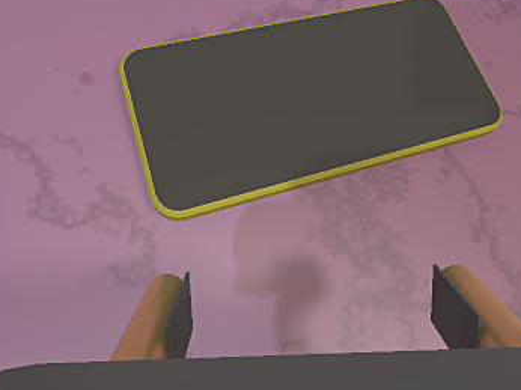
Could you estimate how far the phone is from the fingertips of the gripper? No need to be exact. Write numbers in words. ninety-one millimetres
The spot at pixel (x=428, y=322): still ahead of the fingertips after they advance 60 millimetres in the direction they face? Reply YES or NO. NO
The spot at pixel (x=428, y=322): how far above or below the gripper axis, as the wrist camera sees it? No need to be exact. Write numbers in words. down: thirty-six millimetres
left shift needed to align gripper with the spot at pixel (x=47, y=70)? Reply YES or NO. YES
